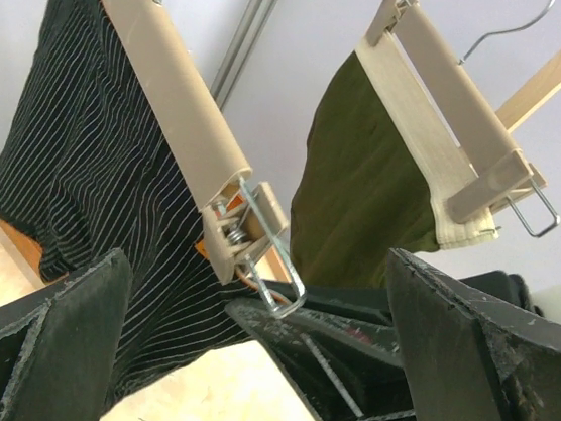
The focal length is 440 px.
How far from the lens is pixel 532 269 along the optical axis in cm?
64.8

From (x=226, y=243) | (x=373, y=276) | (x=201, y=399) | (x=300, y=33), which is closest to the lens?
(x=226, y=243)

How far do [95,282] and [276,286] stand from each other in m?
0.099

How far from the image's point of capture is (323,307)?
19.6 cm

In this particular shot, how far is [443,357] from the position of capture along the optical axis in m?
0.105

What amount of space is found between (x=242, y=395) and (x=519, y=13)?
0.613 meters

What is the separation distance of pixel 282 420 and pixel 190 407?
0.134 meters

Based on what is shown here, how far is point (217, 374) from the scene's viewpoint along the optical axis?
60.8 cm

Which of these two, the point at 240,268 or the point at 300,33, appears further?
the point at 300,33

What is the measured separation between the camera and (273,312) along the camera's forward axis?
190mm

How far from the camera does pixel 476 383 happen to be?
0.090 metres

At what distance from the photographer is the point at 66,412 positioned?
9.6cm

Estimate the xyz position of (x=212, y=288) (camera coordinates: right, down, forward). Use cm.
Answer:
(-3.4, 3.9, 21.6)

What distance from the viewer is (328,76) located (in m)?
0.717

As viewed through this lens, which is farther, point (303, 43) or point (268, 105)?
point (268, 105)

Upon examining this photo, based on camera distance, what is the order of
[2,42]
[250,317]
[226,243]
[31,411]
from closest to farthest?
[31,411]
[226,243]
[250,317]
[2,42]

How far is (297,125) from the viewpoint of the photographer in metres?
0.785

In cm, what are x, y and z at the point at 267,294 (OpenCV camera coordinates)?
(-0.6, 3.7, 19.3)

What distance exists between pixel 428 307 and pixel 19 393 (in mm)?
93

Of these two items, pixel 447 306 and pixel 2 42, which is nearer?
pixel 447 306

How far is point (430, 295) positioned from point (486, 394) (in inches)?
1.18

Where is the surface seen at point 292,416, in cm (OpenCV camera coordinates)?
(1.6, 29.3, 62.3)
